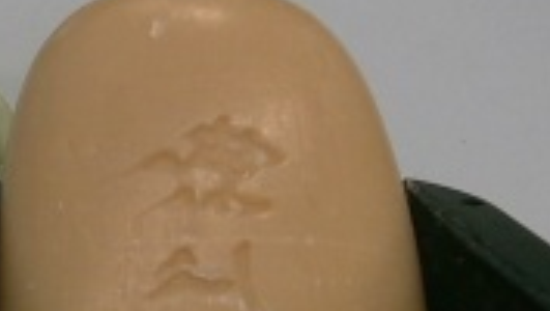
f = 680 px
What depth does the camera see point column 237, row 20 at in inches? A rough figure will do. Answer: 4 inches
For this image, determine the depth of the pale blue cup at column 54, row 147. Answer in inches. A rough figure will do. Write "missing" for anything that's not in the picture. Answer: missing
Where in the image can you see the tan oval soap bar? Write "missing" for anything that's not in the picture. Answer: column 215, row 284
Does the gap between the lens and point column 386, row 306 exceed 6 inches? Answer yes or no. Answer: no
